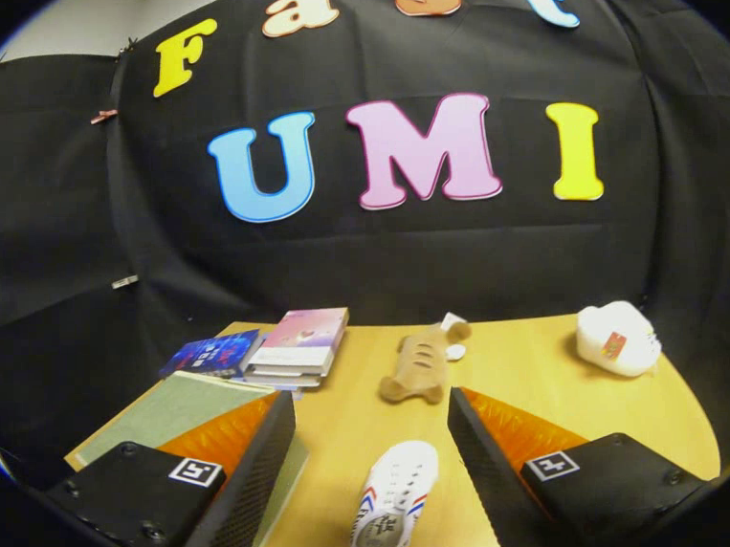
farther from camera: the point at <215, 178> or the point at <392, 367>? Format: JSON
Answer:
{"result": "point at <215, 178>"}
Less than 0.7 m between the lens and the plush toy at <420, 365>? Format: JSON
Answer:
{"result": true}
How far is the point at <118, 179> from where the picture was taken in m? Format: JSON
Answer:
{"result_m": 0.828}
What's the z-distance of the point at <523, 68> from the camera in m? Format: JSON
Answer:
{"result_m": 0.553}
Looking at this photo, what's the depth of the point at <467, 234> in m? Format: JSON
Answer:
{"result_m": 0.746}
Can you tell if the point at <367, 99> is closer to the camera than the point at <145, 185>? Format: JSON
Answer:
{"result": true}
